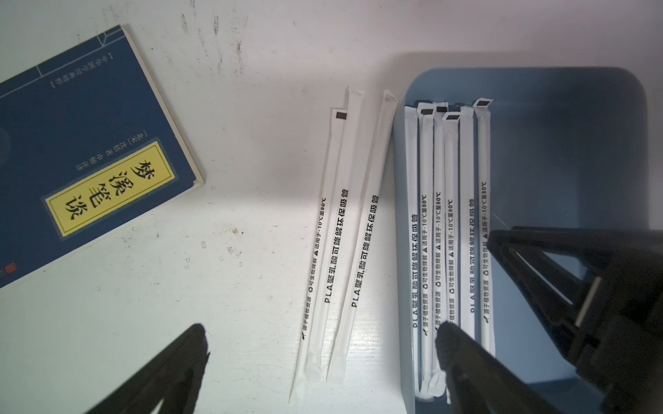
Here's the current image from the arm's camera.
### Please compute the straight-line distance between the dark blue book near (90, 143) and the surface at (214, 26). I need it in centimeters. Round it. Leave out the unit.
13

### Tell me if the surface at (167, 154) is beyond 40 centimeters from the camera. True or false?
False

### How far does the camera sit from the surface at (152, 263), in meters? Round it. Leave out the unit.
0.19

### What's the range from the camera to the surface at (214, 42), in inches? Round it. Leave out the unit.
8

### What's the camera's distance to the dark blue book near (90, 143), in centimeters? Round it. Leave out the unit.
18

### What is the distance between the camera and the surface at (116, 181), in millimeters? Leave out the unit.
177

